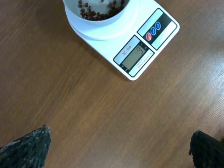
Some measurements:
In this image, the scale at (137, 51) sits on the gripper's right.
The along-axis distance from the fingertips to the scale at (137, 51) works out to 232 millimetres.
